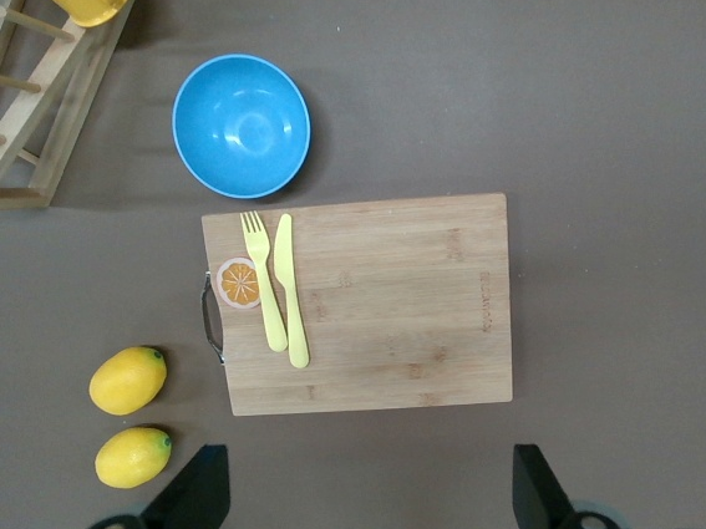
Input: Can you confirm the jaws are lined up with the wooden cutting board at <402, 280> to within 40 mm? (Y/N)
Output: Y
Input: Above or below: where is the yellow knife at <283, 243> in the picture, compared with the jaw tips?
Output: above
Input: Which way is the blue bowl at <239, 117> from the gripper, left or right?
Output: left
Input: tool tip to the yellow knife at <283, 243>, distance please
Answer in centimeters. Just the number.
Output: 38.7
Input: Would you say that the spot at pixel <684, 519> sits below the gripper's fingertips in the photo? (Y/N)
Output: Y
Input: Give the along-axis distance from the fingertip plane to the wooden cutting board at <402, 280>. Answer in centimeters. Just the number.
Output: 36.5
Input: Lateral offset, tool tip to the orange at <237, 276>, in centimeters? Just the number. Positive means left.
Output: 17.2
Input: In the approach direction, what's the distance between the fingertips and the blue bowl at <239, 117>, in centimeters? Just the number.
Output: 35.0
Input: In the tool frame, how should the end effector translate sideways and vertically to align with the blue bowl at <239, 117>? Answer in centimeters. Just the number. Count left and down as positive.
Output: [15.8, -19.3]
